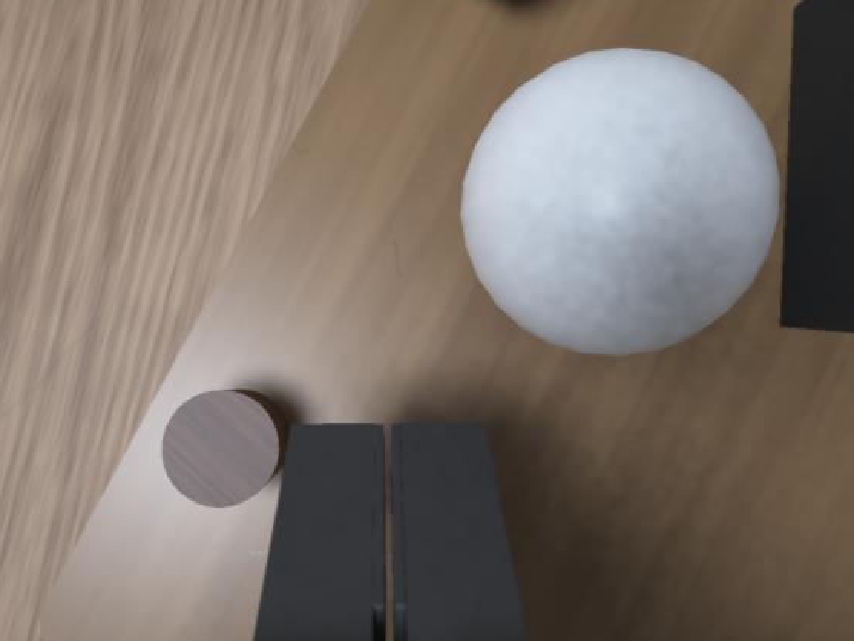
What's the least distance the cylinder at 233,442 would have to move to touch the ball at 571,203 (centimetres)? 5
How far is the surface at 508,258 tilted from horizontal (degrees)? 64
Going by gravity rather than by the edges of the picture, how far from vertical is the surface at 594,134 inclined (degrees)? 67
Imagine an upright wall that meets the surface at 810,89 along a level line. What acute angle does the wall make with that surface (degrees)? 0
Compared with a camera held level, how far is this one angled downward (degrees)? 83
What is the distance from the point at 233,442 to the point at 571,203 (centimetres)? 8
